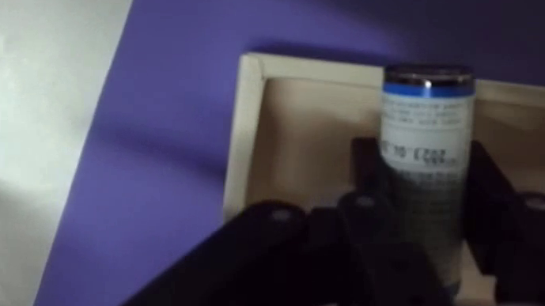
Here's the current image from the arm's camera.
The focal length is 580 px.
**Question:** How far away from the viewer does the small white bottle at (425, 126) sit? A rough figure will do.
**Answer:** 14 cm

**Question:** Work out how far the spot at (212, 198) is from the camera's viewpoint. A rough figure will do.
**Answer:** 21 cm

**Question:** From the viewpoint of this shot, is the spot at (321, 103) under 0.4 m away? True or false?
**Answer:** true

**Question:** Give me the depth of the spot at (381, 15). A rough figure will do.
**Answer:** 20 cm

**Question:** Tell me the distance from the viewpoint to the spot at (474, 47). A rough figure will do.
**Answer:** 20 cm

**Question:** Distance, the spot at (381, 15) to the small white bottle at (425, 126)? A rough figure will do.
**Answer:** 7 cm

